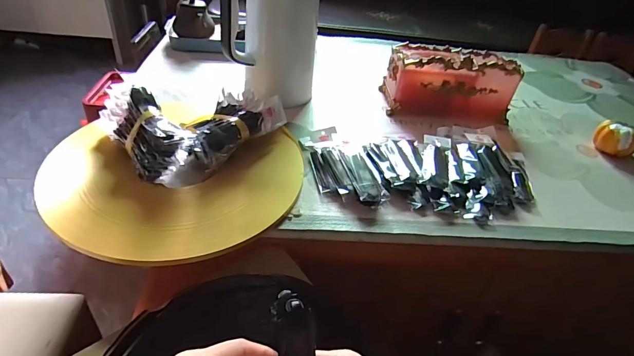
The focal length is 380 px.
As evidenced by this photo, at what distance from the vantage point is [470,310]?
688 millimetres

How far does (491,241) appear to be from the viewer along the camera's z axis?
55.7 centimetres

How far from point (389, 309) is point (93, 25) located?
2.085 metres

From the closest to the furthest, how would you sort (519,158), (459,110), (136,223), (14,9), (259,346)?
(259,346)
(136,223)
(519,158)
(459,110)
(14,9)

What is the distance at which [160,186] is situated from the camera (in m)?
0.556

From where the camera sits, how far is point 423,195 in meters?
0.608

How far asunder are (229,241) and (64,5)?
205.0cm

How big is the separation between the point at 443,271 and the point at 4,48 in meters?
2.287

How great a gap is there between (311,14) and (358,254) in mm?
455

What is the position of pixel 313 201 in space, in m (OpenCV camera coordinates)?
(-0.005, 0.036, 0.582)

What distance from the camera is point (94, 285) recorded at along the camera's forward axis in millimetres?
1009

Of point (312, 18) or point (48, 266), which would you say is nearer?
point (312, 18)

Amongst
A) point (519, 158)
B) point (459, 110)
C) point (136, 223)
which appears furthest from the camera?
point (459, 110)

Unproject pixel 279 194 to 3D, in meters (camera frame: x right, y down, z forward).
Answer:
(-0.056, 0.025, 0.573)

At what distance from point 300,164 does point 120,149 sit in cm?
29.0

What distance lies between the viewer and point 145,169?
0.543 metres

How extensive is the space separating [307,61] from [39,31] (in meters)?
1.922

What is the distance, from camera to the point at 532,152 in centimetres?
78.0

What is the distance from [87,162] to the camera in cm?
57.6

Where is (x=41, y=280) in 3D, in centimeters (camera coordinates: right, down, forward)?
(-73.5, 27.4, 101.5)

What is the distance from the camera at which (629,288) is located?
0.905 m

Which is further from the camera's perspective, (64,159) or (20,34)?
(20,34)
